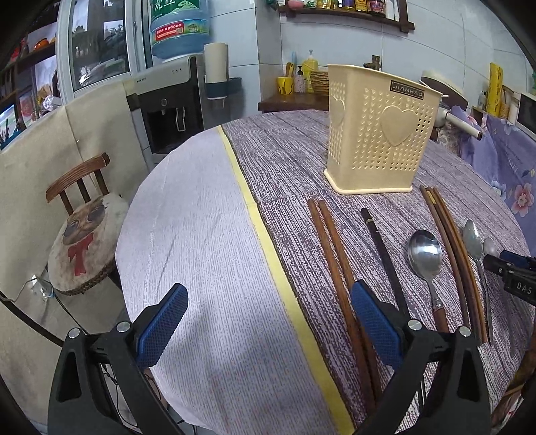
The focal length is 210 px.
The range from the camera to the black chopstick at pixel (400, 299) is 13.6 centimetres.
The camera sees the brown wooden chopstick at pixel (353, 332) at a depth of 12.2 centimetres.
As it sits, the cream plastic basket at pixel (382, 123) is 14.6 centimetres tall.
